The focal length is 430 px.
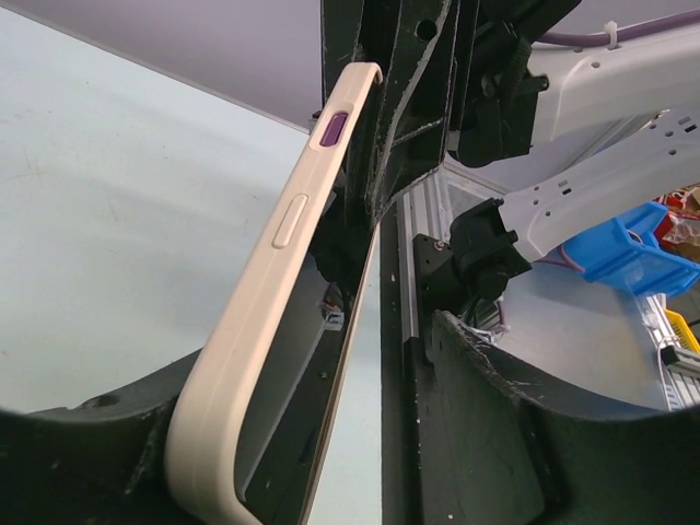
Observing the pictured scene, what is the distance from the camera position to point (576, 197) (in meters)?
0.40

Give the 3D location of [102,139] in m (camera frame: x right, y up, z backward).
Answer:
(-0.276, 0.139, -0.465)

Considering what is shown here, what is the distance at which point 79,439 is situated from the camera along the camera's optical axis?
0.159 feet

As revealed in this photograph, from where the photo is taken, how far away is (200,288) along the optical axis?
0.42 m

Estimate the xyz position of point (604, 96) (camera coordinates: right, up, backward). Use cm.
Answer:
(17.4, 11.7, -29.4)

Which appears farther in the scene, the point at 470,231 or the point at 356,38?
the point at 470,231

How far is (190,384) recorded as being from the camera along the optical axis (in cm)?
7.1

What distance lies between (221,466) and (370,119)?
12.2 cm

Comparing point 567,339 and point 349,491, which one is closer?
point 349,491

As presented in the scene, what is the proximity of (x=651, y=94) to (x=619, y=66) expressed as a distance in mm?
37

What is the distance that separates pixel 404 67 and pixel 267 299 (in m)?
0.12

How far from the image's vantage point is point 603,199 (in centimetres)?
38.9

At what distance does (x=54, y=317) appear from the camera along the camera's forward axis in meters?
0.34

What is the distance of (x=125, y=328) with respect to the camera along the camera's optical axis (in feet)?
1.19

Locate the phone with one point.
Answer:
(293, 366)

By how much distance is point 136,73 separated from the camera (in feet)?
1.80

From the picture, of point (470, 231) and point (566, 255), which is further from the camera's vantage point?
point (566, 255)

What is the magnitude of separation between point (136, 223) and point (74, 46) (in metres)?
0.28

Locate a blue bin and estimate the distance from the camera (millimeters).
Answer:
[623, 249], 680 millimeters
